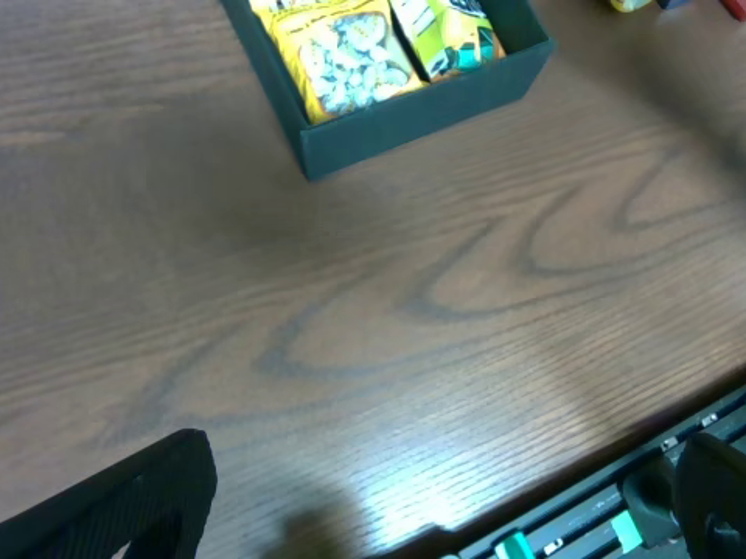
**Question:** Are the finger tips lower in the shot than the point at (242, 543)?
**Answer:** no

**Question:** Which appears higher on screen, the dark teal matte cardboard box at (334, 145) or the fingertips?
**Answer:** the dark teal matte cardboard box at (334, 145)

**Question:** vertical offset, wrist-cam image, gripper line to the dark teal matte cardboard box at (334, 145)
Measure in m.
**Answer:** up 0.001 m

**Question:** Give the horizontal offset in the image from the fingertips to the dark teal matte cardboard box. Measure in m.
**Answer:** left 0.074 m

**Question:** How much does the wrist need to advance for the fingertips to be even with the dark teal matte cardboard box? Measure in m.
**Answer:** about 0.293 m

